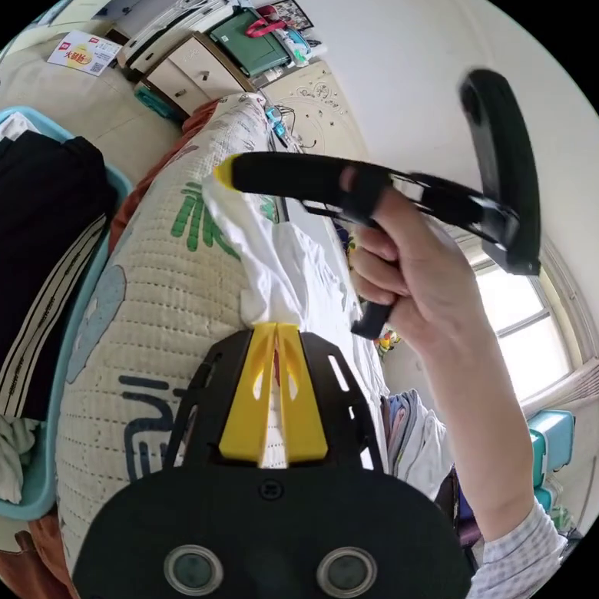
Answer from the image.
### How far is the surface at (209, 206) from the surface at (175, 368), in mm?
Looks like 171 mm.

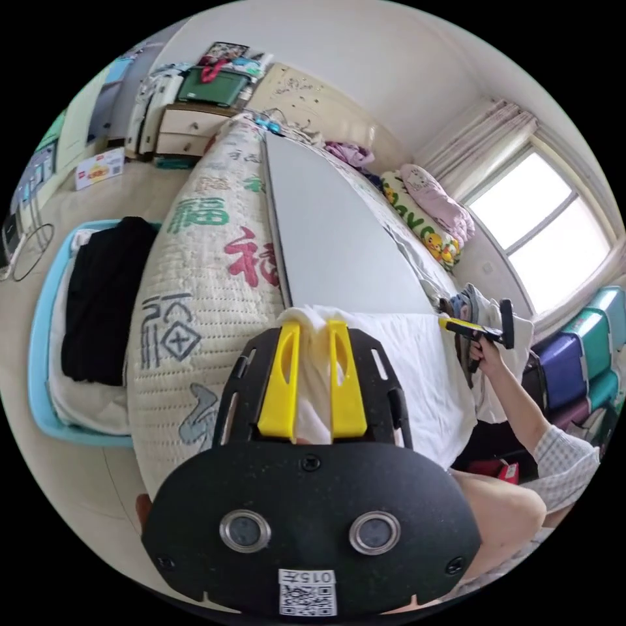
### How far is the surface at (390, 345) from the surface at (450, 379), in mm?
Looks like 228 mm.

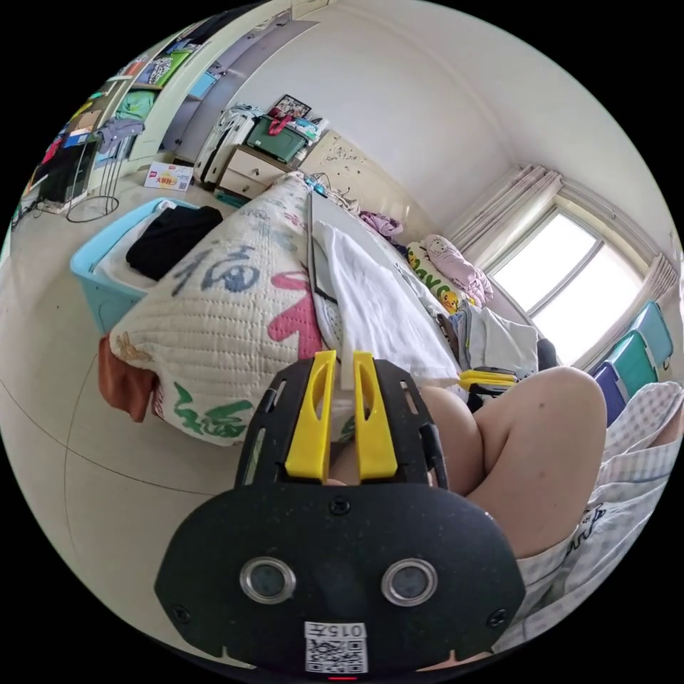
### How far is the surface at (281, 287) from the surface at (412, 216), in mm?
Looks like 2687 mm.

